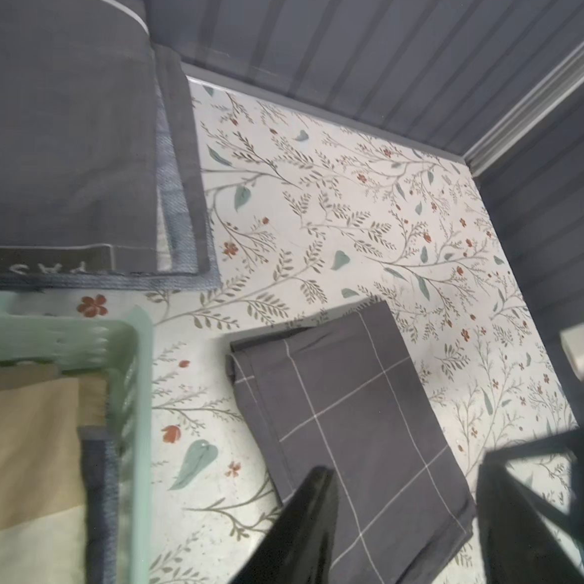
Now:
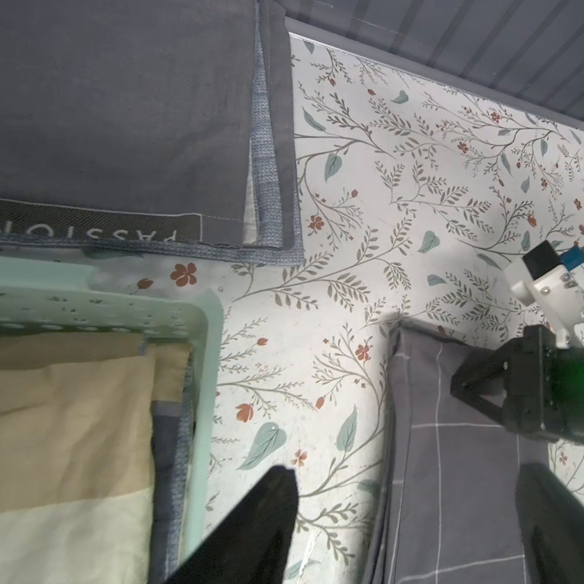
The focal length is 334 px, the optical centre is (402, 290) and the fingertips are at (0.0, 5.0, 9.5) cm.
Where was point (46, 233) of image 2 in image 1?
out of view
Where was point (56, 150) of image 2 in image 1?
out of view
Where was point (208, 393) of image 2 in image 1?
[144, 409]
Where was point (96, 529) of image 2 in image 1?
[25, 552]
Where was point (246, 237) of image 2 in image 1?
[161, 265]
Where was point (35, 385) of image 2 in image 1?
out of view
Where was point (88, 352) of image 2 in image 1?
out of view
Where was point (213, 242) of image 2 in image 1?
[126, 270]
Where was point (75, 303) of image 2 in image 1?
out of view
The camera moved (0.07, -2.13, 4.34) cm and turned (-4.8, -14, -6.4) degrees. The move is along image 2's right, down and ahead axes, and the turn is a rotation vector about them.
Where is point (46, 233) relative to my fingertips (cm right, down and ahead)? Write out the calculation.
In image 1: out of view, so can't triangulate
Depth by eye ≈ 19.0 cm
Right of the camera ≈ -20.3 cm
Down from the camera ≈ -3.1 cm
Offset = (right, down, depth) − fingertips = (-20.3, -3.1, 19.0) − (0.0, 5.0, 9.5) = (-20.3, -8.1, 9.5) cm
Between the fingers? no
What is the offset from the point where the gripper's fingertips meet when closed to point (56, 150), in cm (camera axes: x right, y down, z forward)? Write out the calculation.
In image 1: out of view, so can't triangulate
Depth by eye ≈ 20.2 cm
Right of the camera ≈ -20.9 cm
Down from the camera ≈ -7.9 cm
Offset = (right, down, depth) − fingertips = (-20.9, -7.9, 20.2) − (0.0, 5.0, 9.5) = (-20.9, -12.9, 10.7) cm
Between the fingers? no
